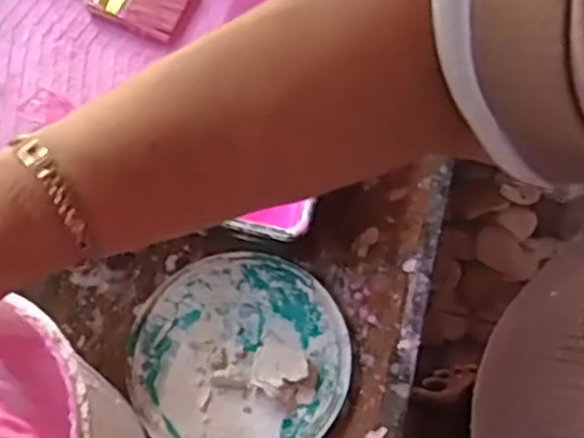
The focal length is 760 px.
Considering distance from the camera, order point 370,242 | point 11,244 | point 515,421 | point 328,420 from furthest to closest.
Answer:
point 370,242, point 328,420, point 515,421, point 11,244

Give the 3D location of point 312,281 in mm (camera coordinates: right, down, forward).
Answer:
(15, 46, 559)

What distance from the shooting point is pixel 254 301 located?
0.554 metres

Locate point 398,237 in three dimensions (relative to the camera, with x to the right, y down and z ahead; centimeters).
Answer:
(8.1, 1.4, 57.9)

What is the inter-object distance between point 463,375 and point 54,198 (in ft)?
3.329

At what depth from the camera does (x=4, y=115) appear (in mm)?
572

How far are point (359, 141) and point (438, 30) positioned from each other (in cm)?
5.2

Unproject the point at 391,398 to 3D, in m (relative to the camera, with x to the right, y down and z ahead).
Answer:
(0.070, 0.126, 0.532)

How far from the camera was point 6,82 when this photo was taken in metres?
0.582

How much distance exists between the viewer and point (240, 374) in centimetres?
52.5

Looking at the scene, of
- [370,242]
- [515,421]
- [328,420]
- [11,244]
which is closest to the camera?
[11,244]

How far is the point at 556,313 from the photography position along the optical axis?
0.274 metres

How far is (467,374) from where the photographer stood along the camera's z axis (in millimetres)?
1173

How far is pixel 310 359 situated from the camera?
53.4cm

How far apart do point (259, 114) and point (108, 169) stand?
0.191 feet

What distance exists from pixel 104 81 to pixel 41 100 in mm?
51

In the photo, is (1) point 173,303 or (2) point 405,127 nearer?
(2) point 405,127

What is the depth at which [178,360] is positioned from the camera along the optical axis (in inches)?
21.15

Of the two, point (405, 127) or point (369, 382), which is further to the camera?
point (369, 382)

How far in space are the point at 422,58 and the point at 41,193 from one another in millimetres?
147

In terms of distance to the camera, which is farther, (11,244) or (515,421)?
(515,421)

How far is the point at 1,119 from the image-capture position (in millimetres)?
570

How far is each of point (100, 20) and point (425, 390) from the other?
790 millimetres
